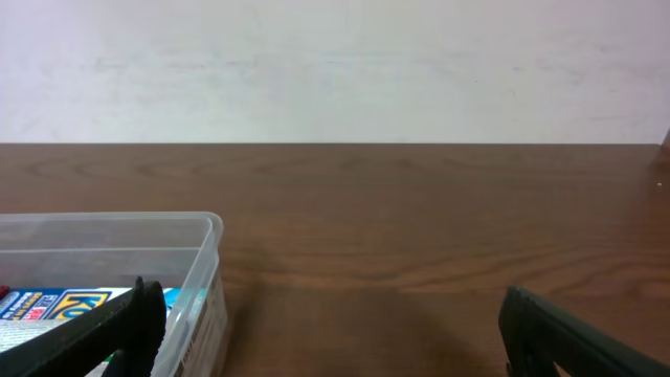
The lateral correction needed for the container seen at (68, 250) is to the left.
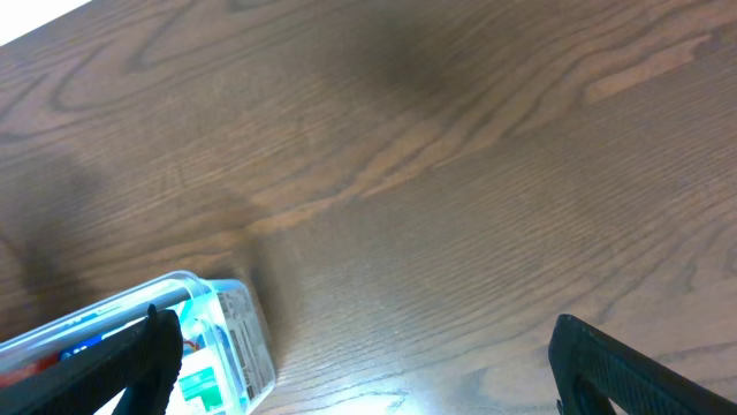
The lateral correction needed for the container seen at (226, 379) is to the left.
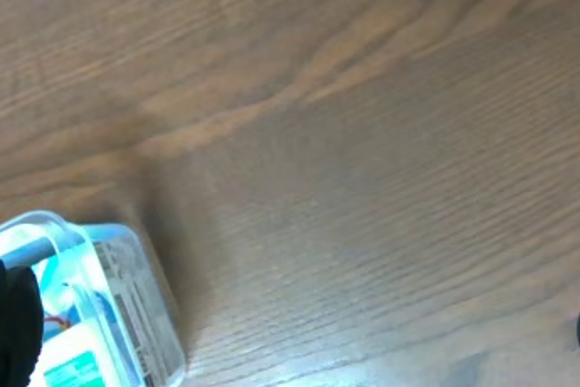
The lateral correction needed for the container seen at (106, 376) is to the left.
